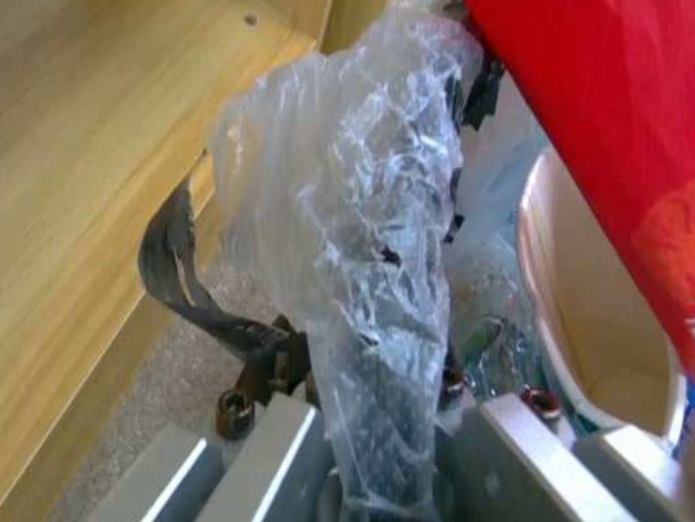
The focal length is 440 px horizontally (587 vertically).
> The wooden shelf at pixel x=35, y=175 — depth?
32.8 centimeters.
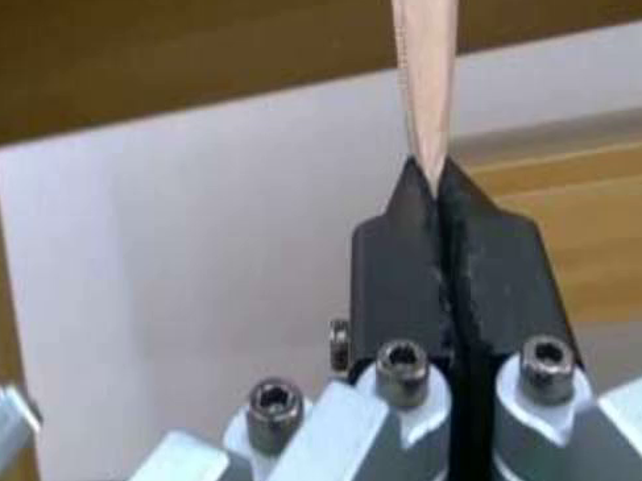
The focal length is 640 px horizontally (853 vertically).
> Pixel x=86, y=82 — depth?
87.8 centimeters.
